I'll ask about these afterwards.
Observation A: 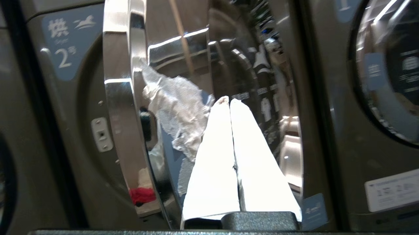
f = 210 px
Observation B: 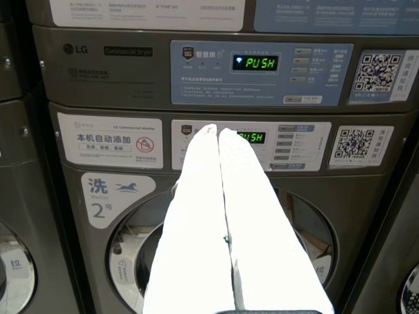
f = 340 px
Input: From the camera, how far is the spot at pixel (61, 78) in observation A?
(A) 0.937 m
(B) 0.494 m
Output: B
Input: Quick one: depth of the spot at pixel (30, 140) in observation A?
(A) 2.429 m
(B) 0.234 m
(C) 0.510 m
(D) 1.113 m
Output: C
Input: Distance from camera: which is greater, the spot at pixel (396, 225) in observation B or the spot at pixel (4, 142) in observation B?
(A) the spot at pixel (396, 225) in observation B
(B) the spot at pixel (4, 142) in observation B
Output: A
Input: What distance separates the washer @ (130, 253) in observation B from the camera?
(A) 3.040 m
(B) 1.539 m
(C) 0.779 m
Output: C
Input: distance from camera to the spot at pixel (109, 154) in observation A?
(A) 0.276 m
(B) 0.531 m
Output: B
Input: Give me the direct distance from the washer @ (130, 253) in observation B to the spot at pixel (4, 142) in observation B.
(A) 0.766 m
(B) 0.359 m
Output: B
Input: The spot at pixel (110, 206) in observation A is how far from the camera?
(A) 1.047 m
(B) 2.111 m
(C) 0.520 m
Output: C
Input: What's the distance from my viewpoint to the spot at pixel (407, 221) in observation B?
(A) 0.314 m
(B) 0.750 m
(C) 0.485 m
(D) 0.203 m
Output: B
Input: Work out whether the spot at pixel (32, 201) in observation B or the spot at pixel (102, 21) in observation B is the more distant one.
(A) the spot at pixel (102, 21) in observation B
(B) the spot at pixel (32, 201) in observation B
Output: B
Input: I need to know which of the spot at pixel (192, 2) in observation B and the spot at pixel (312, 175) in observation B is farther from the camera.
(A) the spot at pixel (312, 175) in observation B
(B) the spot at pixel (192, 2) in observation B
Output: A
